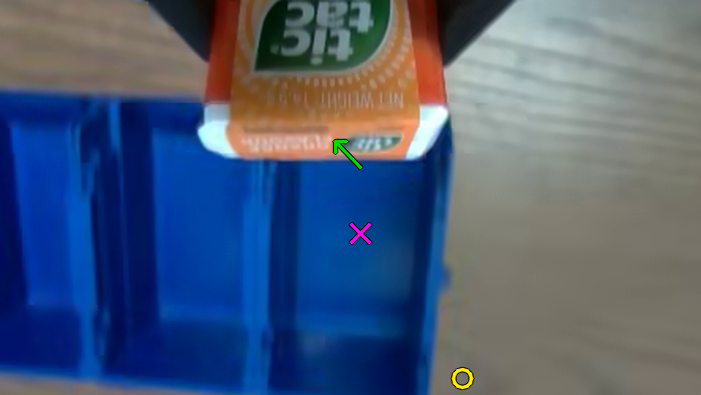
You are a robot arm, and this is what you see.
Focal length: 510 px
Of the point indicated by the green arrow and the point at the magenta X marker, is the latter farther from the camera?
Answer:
yes
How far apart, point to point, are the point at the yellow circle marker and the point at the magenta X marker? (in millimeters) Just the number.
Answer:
130
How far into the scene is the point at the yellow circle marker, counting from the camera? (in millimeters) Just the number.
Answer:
361
